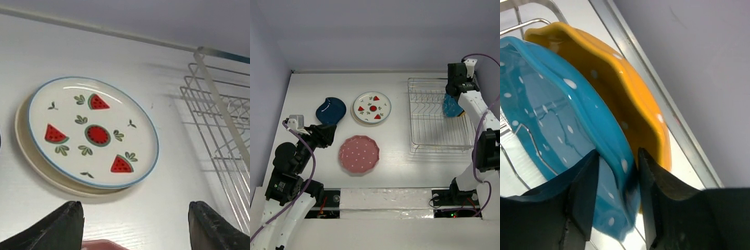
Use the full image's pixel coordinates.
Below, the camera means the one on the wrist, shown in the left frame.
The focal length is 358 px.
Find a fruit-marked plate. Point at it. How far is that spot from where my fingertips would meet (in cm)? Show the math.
Where the fingertips would meet: pixel (134, 207), depth ≈ 14.9 cm
Fruit-marked plate: pixel (91, 130), depth ≈ 53.7 cm
Ahead = object depth - fingertip depth = 53.7 - 14.9 = 38.8 cm
Right of the fingertips ≈ -7.9 cm
Down from the fingertips ≈ -7.3 cm
Straight-line distance = √(ahead² + right² + down²) = √(38.8² + (-7.9)² + (-7.3)²) = 40.3 cm
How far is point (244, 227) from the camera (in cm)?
59.6
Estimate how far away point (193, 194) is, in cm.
58.5
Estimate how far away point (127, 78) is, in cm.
68.1
